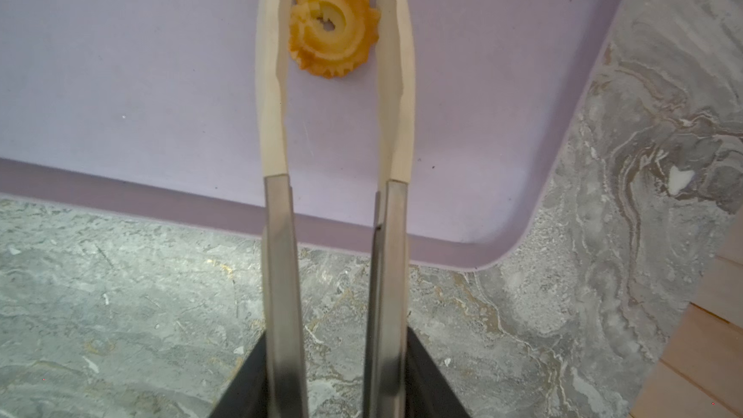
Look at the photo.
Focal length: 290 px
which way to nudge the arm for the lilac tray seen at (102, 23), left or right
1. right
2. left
2
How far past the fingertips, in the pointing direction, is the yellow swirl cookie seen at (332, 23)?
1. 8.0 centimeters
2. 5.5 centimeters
1
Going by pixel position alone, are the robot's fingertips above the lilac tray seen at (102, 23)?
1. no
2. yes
1
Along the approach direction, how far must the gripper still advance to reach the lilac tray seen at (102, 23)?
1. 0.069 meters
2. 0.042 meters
1
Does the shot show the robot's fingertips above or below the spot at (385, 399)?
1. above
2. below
1
